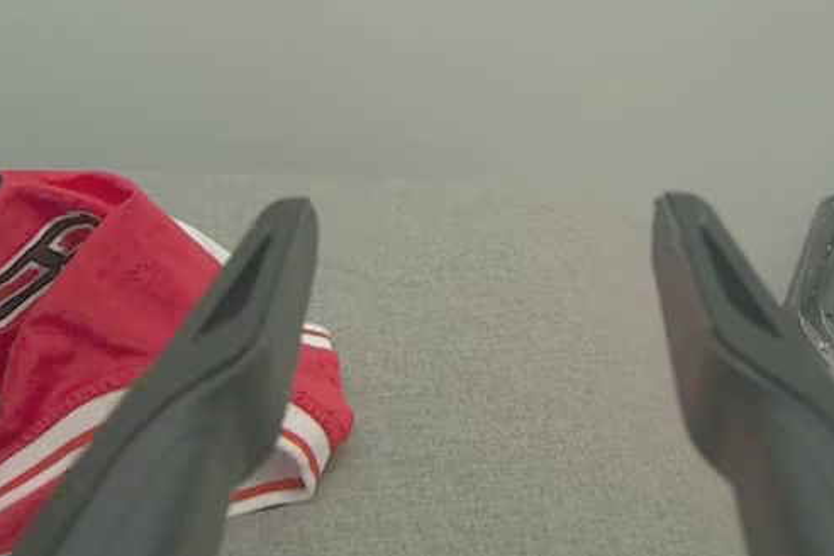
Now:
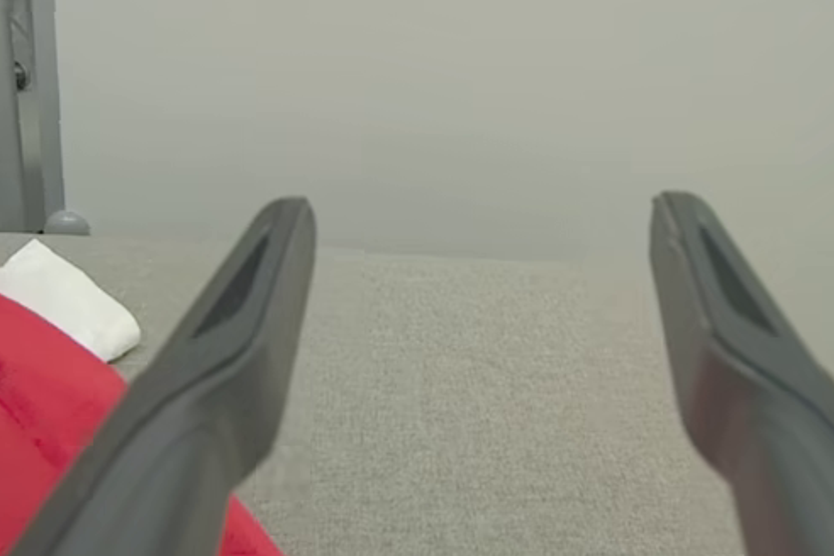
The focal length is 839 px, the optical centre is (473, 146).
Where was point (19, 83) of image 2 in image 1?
out of view
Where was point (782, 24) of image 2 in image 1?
out of view
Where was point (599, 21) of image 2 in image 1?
out of view
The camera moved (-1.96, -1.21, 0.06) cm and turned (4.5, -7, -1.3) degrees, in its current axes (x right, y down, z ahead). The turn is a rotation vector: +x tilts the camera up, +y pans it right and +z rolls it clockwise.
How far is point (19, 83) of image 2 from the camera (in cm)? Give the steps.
In image 1: out of view, so can't triangulate
Depth ≈ 73.7 cm
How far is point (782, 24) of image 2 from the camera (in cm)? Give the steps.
In image 1: out of view, so can't triangulate
Depth ≈ 77.7 cm
